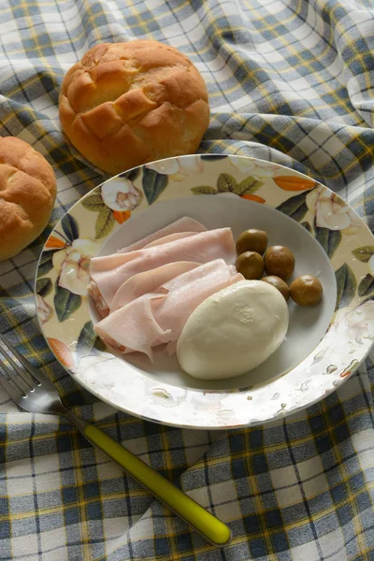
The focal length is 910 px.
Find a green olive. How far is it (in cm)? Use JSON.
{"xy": [280, 262], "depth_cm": 56.7}
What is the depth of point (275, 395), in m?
0.509
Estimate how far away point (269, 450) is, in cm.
53.1
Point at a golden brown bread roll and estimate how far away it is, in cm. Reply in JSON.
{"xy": [134, 104], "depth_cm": 61.4}
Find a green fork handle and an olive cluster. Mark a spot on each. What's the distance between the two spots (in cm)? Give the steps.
Green fork handle: pixel (161, 487), depth: about 50.6 cm
Olive cluster: pixel (275, 267), depth: about 56.9 cm
Gap in the image plane: about 14.2 cm
Depth gap = 56.9 - 50.6 = 6.3 cm
Total distance = sqrt(gap in the image plane^2 + depth gap^2) = sqrt(14.2^2 + 6.3^2) = 15.5 cm
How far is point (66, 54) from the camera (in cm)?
75.1
